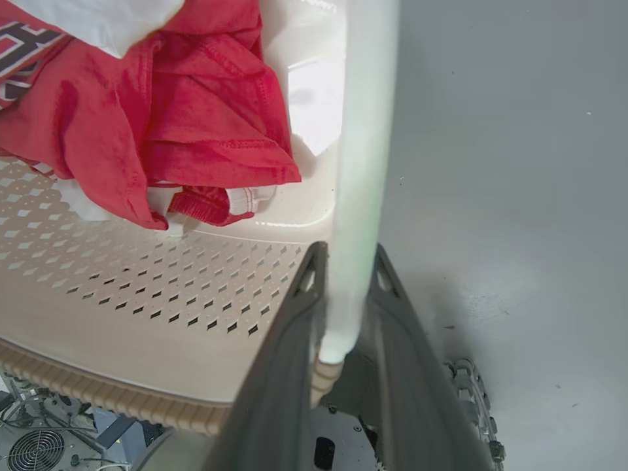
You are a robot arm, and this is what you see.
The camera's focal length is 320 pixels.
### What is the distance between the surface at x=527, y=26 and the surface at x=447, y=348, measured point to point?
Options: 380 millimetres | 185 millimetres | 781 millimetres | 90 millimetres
380 millimetres

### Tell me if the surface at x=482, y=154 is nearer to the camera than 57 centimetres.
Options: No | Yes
Yes

